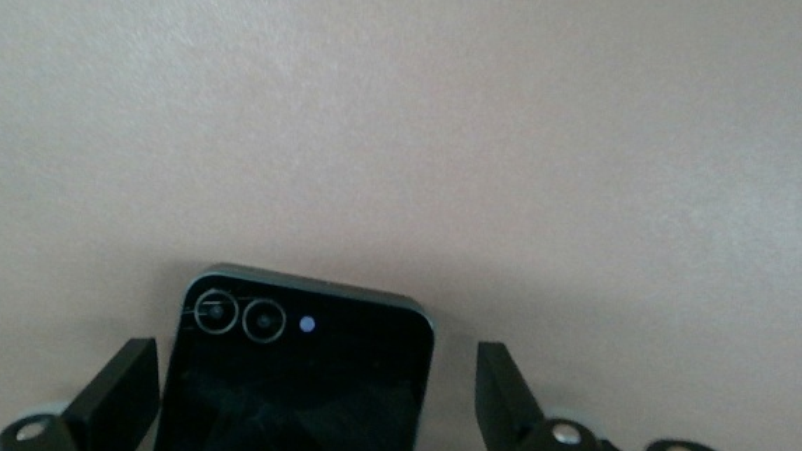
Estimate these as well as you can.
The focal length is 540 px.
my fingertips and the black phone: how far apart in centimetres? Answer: About 1.5 cm.
